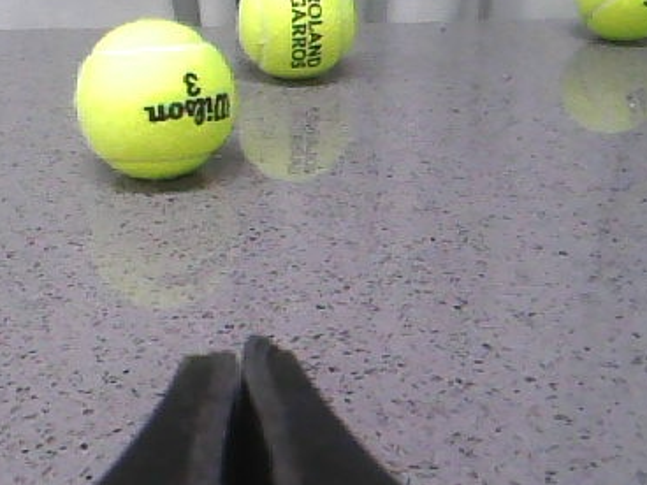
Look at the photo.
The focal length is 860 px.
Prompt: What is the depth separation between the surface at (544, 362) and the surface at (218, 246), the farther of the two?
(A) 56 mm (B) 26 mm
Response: (A) 56 mm

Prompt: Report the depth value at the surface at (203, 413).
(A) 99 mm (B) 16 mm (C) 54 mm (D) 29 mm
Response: (A) 99 mm

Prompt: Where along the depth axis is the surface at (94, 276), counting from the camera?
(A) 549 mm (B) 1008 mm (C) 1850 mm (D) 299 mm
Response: (D) 299 mm

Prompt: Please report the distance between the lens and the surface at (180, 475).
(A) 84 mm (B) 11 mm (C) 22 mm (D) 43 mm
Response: (A) 84 mm

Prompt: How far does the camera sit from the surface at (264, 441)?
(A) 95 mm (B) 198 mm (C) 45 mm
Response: (A) 95 mm

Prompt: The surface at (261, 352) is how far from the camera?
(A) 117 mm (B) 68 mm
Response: (A) 117 mm

